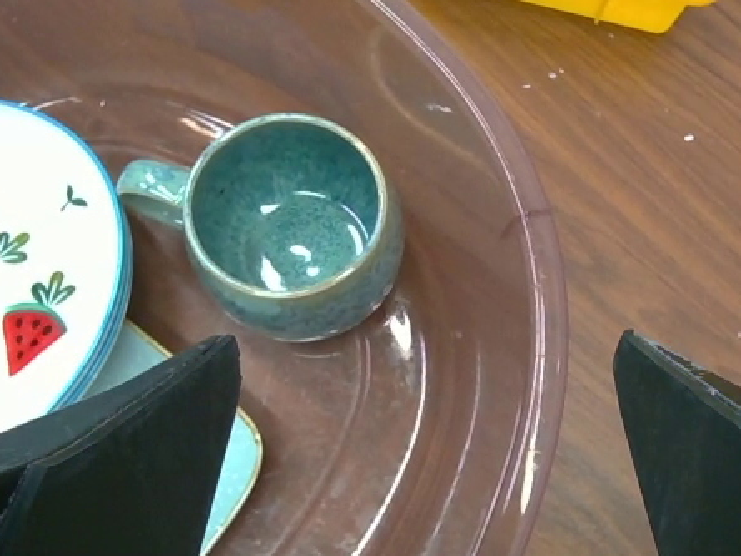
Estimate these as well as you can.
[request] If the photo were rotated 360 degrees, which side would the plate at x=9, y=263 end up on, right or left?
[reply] left
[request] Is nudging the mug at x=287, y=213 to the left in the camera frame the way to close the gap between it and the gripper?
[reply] no
